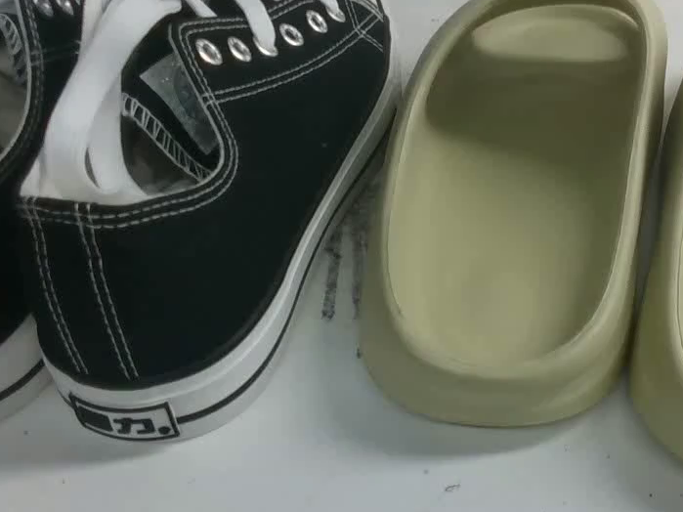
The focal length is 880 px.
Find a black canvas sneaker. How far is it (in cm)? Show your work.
Location: (222, 118)
Edge pixels: (44, 141), (332, 223)
Span in the image = sqrt((332 - 44)**2 + (223 - 141)**2) = 299 px
Physical span ~ 10.0 cm
Distance = focal length * physical span / span in the image = 880 * 10.0 / 299 = 29.4 cm
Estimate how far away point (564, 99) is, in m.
0.348
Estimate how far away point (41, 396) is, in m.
0.282
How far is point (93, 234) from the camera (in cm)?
22.2
